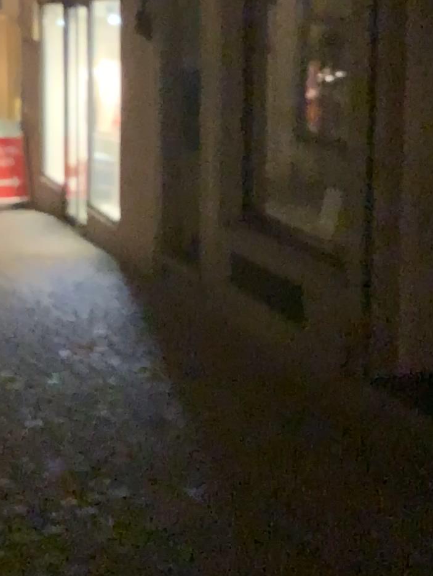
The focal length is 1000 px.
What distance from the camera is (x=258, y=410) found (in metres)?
4.82

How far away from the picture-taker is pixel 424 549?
3.47 metres

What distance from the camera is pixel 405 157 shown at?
4.96m

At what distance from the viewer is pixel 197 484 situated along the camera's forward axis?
3993 millimetres

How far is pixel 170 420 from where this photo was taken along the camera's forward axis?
473cm

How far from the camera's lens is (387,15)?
187 inches

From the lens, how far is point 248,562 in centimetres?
340
